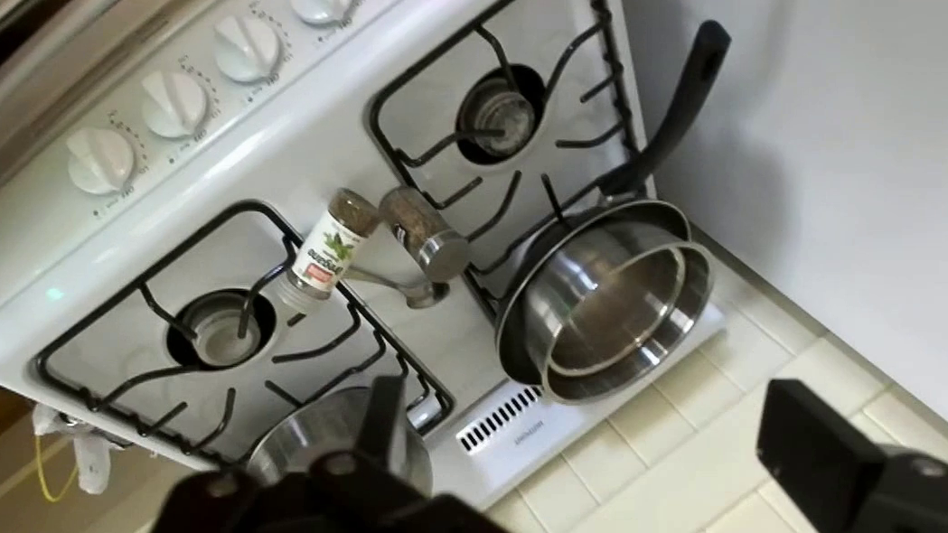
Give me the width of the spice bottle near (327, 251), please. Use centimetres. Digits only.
4.4

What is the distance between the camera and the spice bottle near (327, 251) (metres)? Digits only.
0.575

